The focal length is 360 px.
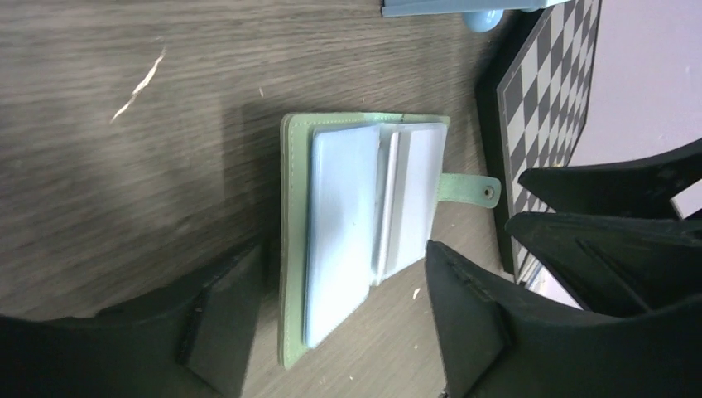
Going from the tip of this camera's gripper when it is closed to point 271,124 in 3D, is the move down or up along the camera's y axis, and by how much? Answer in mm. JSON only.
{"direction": "up", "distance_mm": 48}

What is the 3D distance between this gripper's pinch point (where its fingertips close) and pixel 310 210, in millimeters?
22

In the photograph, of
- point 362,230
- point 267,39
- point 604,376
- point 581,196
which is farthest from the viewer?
point 581,196

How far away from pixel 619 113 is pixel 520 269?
13.43 inches

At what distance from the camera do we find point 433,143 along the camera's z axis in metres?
0.222

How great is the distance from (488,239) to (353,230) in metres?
0.272

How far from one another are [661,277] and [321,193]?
0.551ft

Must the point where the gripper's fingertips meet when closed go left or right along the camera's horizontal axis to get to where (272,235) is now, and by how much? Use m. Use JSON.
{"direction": "left", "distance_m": 0.031}

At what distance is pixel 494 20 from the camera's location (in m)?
0.170

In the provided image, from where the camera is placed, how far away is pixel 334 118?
0.473ft

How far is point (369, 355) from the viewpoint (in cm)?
25.2

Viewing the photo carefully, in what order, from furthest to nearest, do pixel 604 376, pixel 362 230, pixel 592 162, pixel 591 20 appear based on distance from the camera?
1. pixel 592 162
2. pixel 591 20
3. pixel 362 230
4. pixel 604 376

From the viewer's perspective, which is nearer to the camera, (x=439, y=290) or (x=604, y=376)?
(x=604, y=376)

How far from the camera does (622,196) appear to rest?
0.235 meters

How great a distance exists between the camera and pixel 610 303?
0.611ft

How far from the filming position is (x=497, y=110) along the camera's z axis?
26.8cm

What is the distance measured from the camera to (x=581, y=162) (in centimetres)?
64.7

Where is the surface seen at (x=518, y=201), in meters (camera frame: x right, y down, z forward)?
(0.176, 0.001, 0.375)

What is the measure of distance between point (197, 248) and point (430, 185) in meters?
0.152

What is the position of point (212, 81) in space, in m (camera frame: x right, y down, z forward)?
(-0.046, -0.039, 0.118)

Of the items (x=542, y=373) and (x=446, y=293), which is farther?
(x=446, y=293)

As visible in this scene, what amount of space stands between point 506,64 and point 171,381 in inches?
11.11

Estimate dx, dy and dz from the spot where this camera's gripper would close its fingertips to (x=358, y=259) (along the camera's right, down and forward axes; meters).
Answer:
(0.007, 0.012, 0.034)

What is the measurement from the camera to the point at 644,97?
21.98 inches

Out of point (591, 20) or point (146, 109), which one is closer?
point (146, 109)

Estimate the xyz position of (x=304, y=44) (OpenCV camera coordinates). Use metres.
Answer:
(-0.019, -0.062, 0.143)

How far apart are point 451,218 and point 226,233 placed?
21.3 cm
